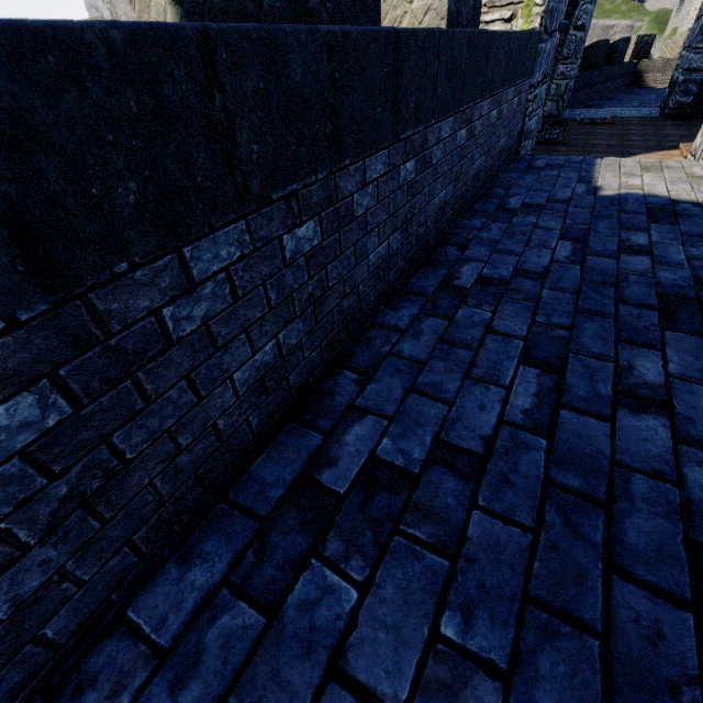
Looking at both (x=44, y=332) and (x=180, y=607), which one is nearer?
(x=44, y=332)

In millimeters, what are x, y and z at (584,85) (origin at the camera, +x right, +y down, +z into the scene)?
(8846, -10094, 13320)

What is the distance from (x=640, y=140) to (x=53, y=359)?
40.1 ft

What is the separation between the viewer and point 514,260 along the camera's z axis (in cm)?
335

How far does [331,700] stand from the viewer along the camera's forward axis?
45.0 inches

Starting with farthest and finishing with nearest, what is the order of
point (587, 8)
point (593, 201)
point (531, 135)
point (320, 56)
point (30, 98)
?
point (587, 8), point (531, 135), point (593, 201), point (320, 56), point (30, 98)

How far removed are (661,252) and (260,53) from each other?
12.5 feet

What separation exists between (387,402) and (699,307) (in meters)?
2.54

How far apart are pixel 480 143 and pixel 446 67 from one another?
1.68 metres

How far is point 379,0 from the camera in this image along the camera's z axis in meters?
2.74

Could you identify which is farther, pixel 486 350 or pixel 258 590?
pixel 486 350

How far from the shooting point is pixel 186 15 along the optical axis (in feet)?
7.33

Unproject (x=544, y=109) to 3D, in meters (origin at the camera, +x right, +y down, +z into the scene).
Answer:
(6.52, -8.19, 11.88)

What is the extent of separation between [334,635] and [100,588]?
0.88 meters

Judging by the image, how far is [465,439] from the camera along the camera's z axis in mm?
1866

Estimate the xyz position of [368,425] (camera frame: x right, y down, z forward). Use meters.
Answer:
(0.10, 0.42, 1.98)

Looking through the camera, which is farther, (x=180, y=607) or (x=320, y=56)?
(x=320, y=56)

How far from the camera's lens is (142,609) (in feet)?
4.46

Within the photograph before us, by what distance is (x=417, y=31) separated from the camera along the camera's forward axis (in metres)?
2.15

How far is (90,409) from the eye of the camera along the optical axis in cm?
108

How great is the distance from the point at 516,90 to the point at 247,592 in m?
6.52

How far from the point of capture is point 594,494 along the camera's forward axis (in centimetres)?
159

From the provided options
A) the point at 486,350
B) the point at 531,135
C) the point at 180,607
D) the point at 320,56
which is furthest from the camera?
the point at 531,135
